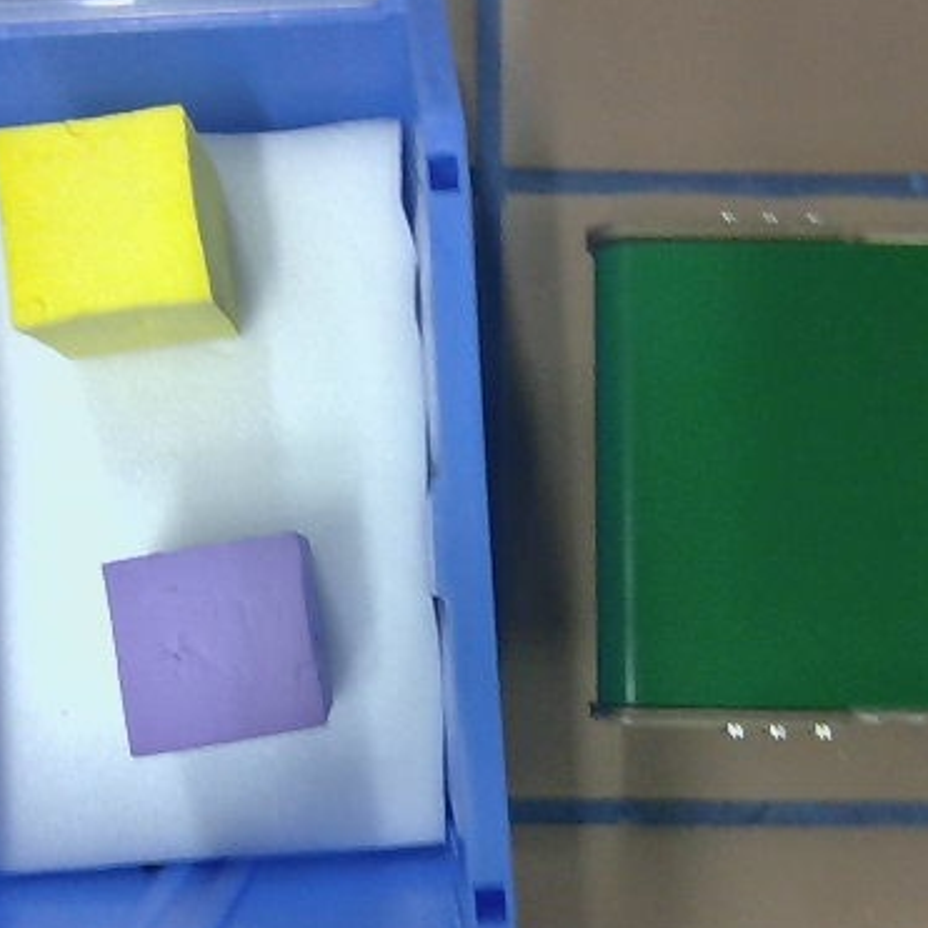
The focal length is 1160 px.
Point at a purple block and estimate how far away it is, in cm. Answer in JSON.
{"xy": [213, 639], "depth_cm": 36.7}
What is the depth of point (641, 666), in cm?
37.6
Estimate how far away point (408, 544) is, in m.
0.418
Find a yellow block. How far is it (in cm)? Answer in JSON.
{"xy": [113, 221], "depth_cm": 36.4}
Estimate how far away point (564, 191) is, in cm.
45.0
